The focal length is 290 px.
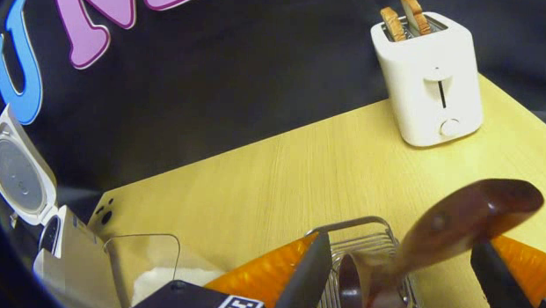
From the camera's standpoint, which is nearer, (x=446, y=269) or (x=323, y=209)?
(x=446, y=269)

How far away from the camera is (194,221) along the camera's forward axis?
501 mm

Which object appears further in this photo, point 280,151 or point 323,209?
point 280,151

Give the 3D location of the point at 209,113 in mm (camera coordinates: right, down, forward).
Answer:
(-127, -81, 540)

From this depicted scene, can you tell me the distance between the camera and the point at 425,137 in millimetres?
326

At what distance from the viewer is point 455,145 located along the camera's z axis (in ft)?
1.050

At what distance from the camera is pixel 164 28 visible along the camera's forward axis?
1.273ft

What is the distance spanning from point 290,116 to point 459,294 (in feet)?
1.456

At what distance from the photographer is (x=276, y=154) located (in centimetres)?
53.2

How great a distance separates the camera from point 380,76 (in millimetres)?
466

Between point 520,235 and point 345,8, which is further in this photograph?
point 345,8

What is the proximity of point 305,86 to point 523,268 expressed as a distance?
46.4 cm

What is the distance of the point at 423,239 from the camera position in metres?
0.102

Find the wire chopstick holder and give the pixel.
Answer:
(353, 226)

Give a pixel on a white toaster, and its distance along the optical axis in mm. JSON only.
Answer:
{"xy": [433, 84], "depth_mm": 268}

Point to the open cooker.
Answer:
(68, 255)

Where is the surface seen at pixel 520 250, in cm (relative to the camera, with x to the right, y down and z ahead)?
(10.2, 5.7, 8.4)

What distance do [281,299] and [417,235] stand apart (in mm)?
65

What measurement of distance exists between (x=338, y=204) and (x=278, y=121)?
255mm

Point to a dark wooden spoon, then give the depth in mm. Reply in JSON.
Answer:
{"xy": [472, 214], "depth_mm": 79}

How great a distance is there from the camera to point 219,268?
378 mm
